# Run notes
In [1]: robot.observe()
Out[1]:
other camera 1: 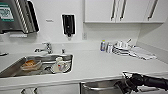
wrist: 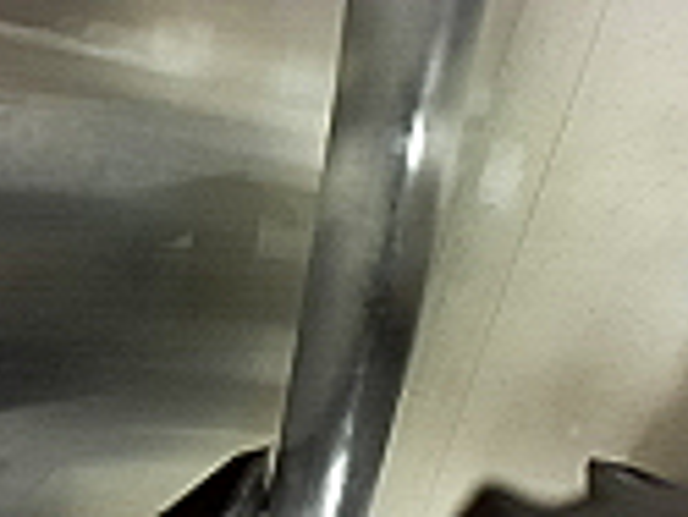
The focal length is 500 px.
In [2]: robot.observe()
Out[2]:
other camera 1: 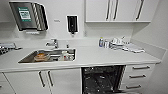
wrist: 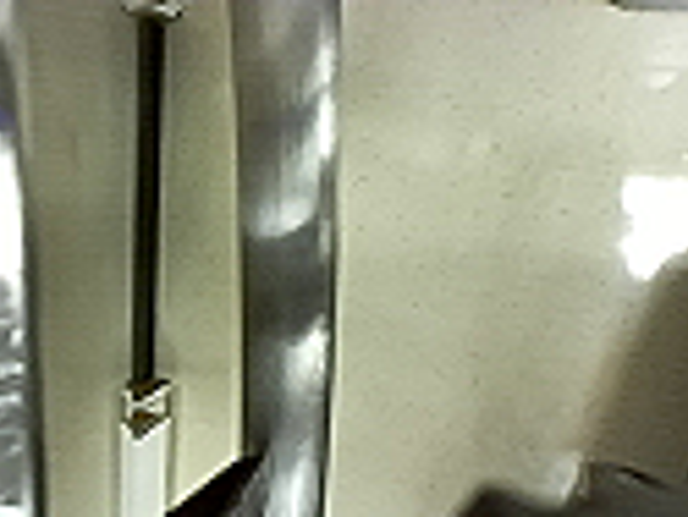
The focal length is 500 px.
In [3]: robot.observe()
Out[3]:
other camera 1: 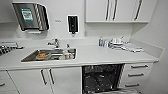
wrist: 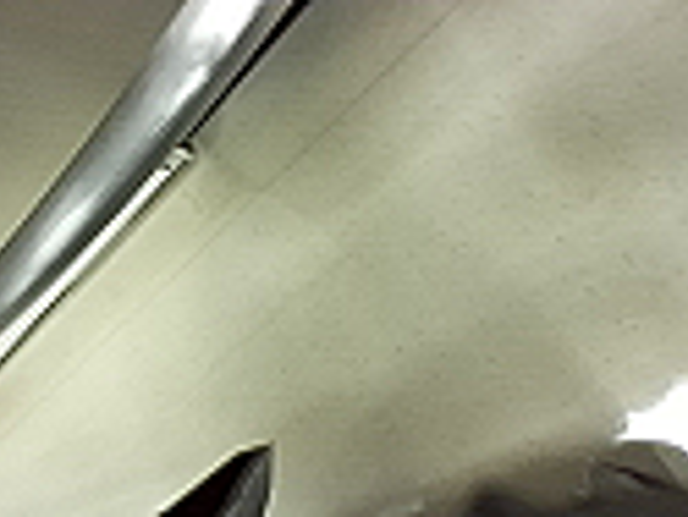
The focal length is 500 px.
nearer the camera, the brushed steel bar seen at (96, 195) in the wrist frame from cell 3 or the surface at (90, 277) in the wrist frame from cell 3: The brushed steel bar seen at (96, 195) in the wrist frame from cell 3.
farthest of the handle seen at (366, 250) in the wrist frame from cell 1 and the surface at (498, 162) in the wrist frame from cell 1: The surface at (498, 162) in the wrist frame from cell 1.
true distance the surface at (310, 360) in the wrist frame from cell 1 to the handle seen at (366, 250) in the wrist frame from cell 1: 2.6 cm.
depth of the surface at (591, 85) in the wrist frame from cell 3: 63.8 cm.
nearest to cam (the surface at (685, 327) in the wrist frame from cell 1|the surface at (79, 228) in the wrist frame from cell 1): The surface at (79, 228) in the wrist frame from cell 1.
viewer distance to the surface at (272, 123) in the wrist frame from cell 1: 25.9 cm.
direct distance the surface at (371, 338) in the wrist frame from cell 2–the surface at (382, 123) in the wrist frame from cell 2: 31.5 cm.
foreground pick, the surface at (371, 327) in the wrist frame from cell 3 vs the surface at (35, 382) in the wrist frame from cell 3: The surface at (371, 327) in the wrist frame from cell 3.
